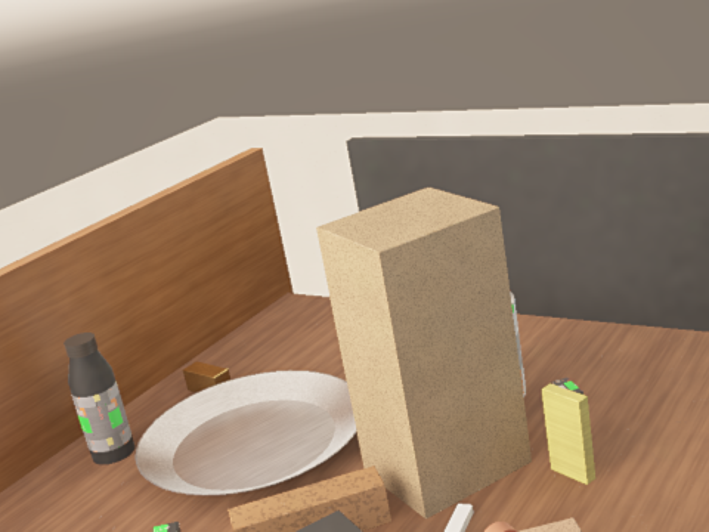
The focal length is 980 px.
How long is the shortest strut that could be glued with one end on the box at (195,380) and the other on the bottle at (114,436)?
0.103 metres.
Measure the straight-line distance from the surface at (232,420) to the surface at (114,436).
0.120 metres.
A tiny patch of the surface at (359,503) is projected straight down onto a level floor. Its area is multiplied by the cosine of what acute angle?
90 degrees.
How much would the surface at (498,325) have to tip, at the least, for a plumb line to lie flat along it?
0 degrees.
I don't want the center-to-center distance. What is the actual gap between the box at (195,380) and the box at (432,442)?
0.248 metres.
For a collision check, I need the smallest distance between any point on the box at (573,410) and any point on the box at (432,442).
0.021 metres.
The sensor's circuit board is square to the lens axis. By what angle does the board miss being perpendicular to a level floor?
21 degrees.
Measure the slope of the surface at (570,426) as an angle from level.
90 degrees.
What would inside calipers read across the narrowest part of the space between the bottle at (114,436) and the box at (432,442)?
0.261 metres.
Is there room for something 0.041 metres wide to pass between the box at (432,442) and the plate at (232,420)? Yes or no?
No.
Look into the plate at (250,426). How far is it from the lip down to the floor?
0.018 metres.
